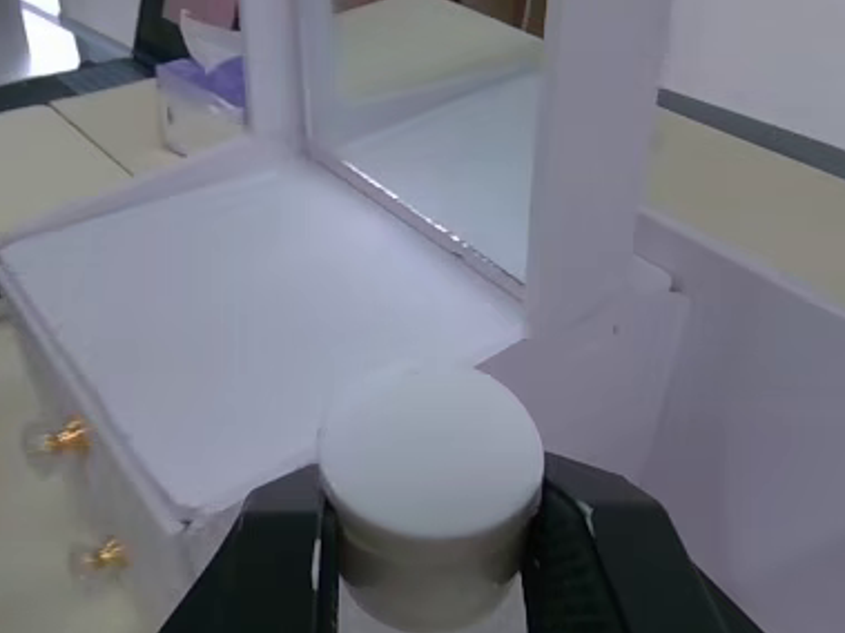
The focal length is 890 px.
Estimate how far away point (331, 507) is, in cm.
8.8
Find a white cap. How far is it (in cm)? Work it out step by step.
Position in the image: (429, 460)
Edge pixels: (412, 374), (468, 619)
Apparent size = √((468 - 412)² + (619 - 374)²) = 251 px
True size ≈ 2.7 cm
Depth = focal length · true size / apparent size = 890 · 2.7 / 251 = 9.6 cm
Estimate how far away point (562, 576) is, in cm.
8.2
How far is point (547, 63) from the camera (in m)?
0.202
